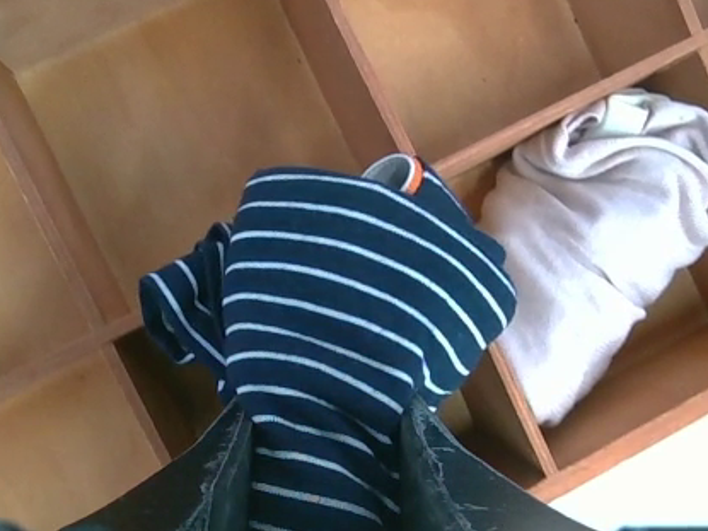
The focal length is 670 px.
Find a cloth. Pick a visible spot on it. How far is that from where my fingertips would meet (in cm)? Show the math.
Where the fingertips would meet: pixel (330, 411), depth ≈ 14.9 cm
Cloth: pixel (603, 205), depth ≈ 20.1 cm
Ahead = object depth - fingertip depth = 20.1 - 14.9 = 5.2 cm
Right of the fingertips ≈ 8.2 cm
Down from the fingertips ≈ -5.6 cm
Straight-line distance = √(ahead² + right² + down²) = √(5.2² + 8.2² + (-5.6)²) = 11.2 cm
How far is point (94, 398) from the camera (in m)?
0.23
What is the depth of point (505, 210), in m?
0.21
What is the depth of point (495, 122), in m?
0.24
